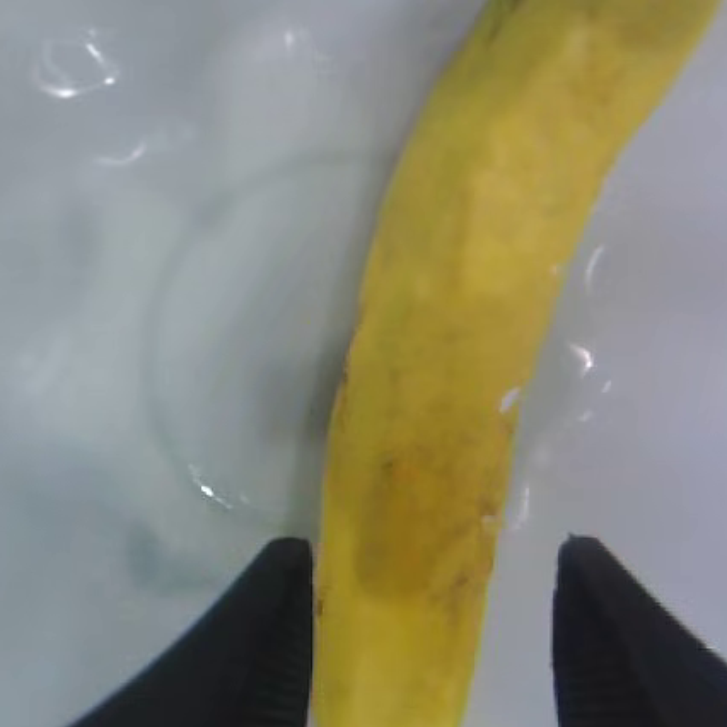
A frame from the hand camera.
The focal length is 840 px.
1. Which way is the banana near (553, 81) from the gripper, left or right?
Relative to the end effector, the banana near (553, 81) falls on the right.
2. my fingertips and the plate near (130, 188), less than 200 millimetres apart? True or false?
true
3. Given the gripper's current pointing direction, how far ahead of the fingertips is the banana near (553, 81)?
The banana near (553, 81) lies ahead of the gripper tips, along the gripper axis, by 49 millimetres.
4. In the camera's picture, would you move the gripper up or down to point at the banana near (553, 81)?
To line up on the banana near (553, 81), the camera view shows the gripper should go up.
